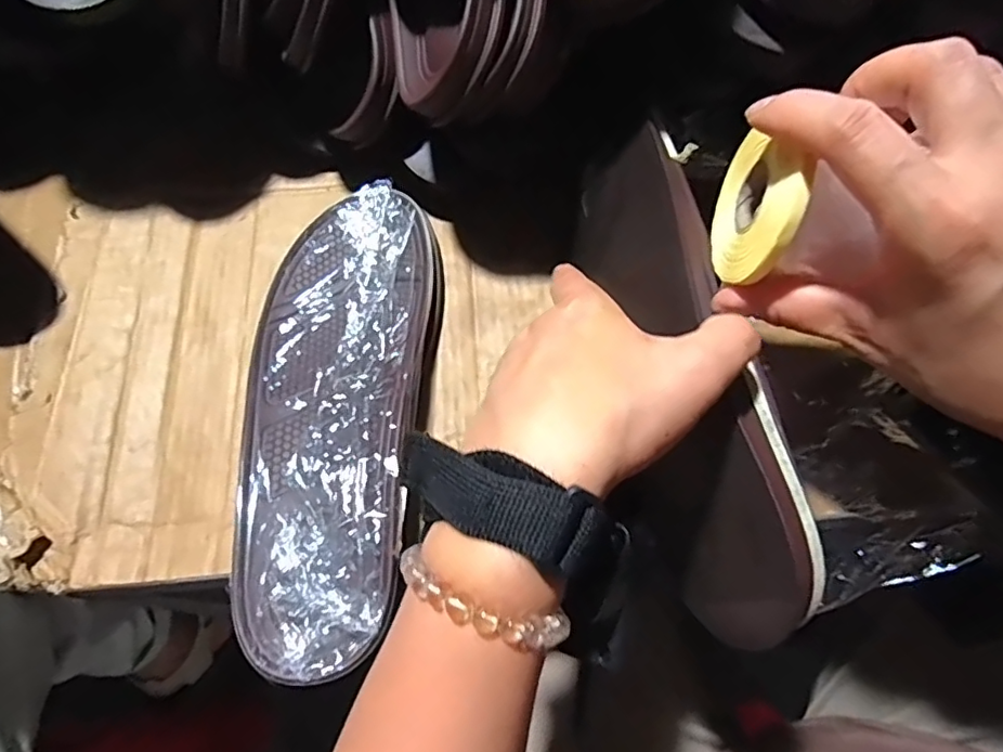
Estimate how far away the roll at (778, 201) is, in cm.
24.1
